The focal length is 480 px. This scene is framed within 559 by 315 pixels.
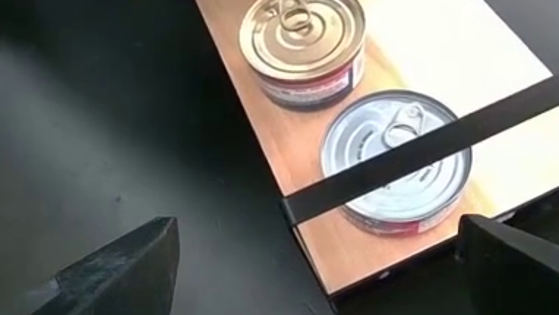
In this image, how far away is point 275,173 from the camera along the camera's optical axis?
0.33 meters

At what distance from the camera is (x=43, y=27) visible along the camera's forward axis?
0.52 meters

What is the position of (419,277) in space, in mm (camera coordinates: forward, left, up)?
(319, -94, -80)

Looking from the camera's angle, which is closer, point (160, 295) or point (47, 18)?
point (160, 295)

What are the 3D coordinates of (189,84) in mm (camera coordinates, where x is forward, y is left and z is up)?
(438, 83, 67)

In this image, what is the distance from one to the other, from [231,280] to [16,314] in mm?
288

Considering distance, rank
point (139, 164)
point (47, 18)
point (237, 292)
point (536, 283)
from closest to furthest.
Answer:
point (536, 283) < point (237, 292) < point (139, 164) < point (47, 18)

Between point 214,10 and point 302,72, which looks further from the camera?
point 214,10

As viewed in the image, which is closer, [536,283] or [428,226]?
[536,283]

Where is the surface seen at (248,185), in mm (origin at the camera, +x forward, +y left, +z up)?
(377, 25, -22)

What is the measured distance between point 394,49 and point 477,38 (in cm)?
6.1

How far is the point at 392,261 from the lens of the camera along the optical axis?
0.28 metres

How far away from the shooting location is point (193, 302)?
0.34 m

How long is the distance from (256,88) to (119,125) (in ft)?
0.47

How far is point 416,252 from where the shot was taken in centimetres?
28.2

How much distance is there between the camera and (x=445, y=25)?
36.2 cm

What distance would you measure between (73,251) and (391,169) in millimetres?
300

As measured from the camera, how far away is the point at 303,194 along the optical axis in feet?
0.55

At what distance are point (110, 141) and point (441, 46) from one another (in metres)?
0.29

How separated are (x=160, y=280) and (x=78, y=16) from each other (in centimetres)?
49.6

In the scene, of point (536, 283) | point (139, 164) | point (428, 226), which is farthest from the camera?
point (139, 164)

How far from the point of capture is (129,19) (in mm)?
495

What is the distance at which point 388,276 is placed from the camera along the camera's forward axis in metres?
0.32
